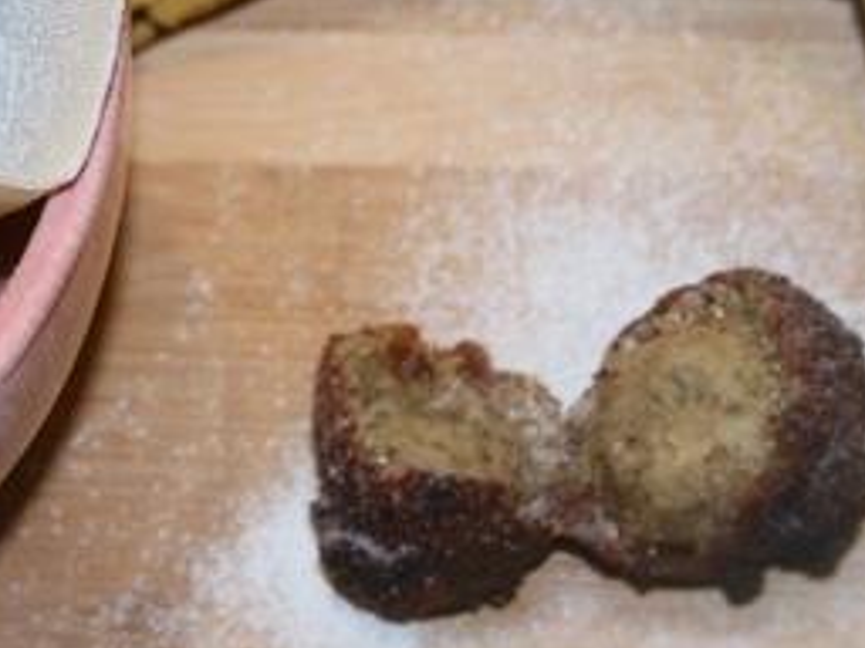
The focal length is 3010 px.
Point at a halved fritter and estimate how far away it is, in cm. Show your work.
Position in the image: (728, 437)
Edge pixels: (626, 575), (822, 305)
Size in pixels = √((822 − 626)² + (575 − 305)²) = 334 px
True size ≈ 4.8 cm
Distance = focal length × true size ÷ size in pixels = 3010 × 4.8 ÷ 334 = 43.3 cm
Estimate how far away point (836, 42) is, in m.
0.480
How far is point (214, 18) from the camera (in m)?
0.491
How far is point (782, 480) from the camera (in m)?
0.424
